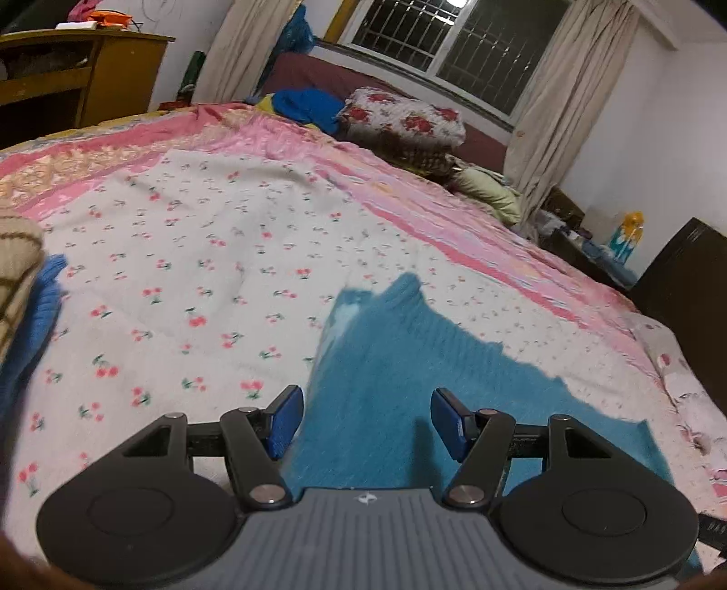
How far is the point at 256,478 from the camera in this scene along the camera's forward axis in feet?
0.213

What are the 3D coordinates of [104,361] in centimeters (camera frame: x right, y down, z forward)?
(-14.6, 2.6, 14.7)

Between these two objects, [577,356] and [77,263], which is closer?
[77,263]

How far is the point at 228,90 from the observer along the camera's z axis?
1.520 meters

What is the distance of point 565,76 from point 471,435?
233.9 cm

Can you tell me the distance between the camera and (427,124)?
136.3 centimetres

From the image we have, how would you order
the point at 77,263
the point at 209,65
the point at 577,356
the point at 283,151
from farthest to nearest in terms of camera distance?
the point at 209,65, the point at 283,151, the point at 577,356, the point at 77,263

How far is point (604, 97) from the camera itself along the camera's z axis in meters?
1.466

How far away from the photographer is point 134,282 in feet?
0.639

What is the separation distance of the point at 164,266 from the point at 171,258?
1.1 cm

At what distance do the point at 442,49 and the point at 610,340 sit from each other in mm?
2069

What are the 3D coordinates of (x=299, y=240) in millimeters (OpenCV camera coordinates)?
(-70, -80, 351)

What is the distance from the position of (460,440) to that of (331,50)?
2289mm

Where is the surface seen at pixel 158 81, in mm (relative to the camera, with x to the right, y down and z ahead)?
(-1172, -1328, 1292)

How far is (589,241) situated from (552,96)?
37.86 inches

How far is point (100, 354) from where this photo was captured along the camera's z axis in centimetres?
14.8

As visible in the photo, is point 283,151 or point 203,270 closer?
point 203,270

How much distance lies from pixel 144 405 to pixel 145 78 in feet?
4.155

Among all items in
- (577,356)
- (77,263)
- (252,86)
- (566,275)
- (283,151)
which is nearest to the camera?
(77,263)

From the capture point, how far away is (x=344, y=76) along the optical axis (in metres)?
1.612

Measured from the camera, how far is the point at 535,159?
1.719 meters

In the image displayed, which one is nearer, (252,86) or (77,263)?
(77,263)

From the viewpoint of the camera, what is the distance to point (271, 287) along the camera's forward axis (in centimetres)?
27.1
